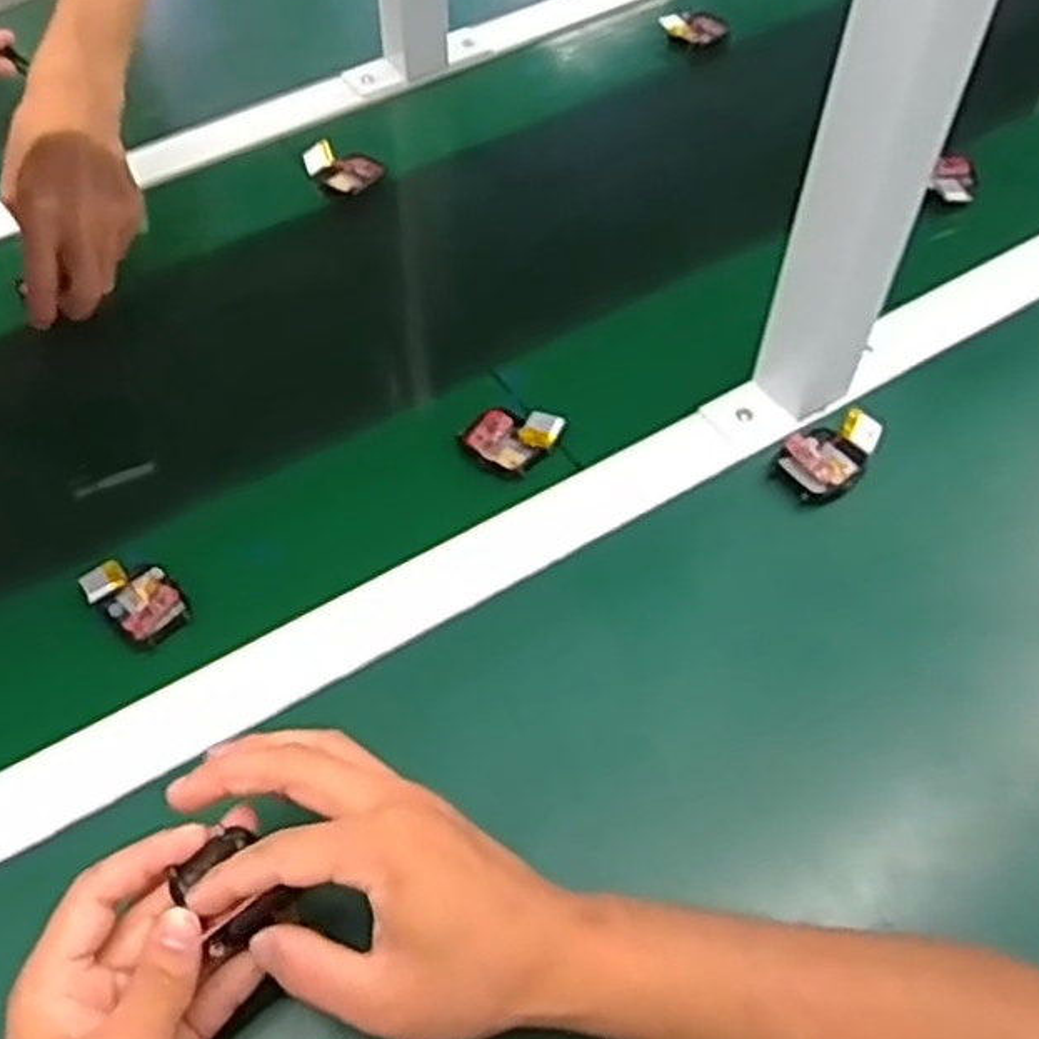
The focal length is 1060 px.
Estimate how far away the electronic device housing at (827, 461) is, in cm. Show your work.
Edge pixels: (869, 414), (793, 491)
True size ≈ 6.0 cm
Size in pixels = √((869 − 793)² + (491 − 414)²) = 108 px
Distance = focal length × true size ÷ size in pixels = 1060 × 6.0 ÷ 108 = 58.9 cm
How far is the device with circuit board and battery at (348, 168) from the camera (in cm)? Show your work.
Edge pixels: (303, 153), (378, 183)
True size ≈ 5.8 cm
Size in pixels = √((378 − 303)² + (183 − 153)²) = 81 px
Distance = focal length × true size ÷ size in pixels = 1060 × 5.8 ÷ 81 = 75.9 cm
